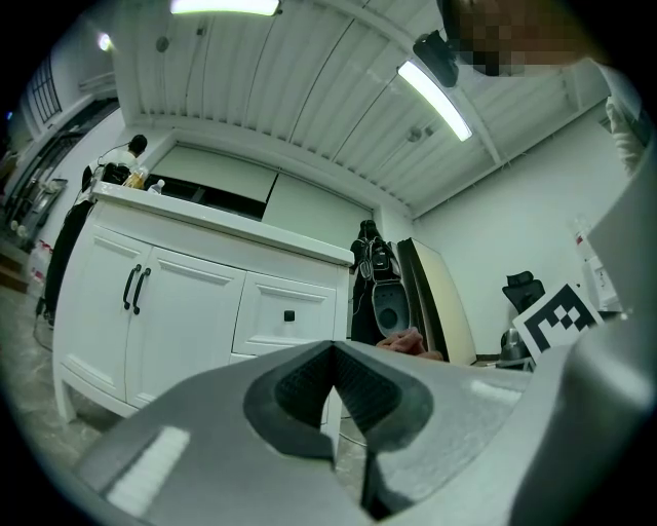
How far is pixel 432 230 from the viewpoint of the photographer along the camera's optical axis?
242.6cm

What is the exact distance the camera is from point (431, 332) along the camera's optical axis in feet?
4.827

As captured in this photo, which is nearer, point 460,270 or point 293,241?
point 293,241

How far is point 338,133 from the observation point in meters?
1.720

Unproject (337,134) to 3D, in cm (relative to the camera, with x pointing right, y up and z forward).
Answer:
(11.6, 175.8, 173.6)

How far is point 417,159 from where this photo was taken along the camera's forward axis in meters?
1.851

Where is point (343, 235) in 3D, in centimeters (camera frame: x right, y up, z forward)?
(20.7, 39.1, 214.6)

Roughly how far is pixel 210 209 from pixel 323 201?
1.993 metres

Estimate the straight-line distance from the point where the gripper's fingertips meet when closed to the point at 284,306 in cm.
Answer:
36.5

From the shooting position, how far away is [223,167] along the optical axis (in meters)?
1.638

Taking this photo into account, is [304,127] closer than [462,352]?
No

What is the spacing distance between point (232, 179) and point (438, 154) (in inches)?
113.07

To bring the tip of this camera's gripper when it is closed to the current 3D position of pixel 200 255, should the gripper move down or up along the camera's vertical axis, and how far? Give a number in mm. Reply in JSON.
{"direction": "up", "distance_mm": 76}

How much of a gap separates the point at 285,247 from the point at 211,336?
0.328 m

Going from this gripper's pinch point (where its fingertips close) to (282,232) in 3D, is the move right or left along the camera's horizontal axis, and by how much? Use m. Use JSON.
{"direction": "left", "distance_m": 0.150}

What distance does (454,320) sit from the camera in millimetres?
1540

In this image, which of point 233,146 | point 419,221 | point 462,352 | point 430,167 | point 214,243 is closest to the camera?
point 214,243

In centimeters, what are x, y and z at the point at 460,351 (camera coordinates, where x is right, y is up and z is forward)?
(152.4, -102.4, 132.2)

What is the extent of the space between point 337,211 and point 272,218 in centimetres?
97.7

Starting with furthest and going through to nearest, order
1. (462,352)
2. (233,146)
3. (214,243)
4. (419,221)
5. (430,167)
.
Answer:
(419,221) → (430,167) → (233,146) → (462,352) → (214,243)

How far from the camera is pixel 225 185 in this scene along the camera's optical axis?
1.592 m

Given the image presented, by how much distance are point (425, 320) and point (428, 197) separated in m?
2.188

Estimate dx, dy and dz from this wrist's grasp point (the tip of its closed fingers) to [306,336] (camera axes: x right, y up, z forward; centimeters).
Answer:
(-7.5, -16.8, 33.1)

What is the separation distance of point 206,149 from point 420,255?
334.8 centimetres

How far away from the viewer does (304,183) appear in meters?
2.154

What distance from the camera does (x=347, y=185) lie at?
7.272 ft

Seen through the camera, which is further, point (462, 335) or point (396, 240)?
point (396, 240)
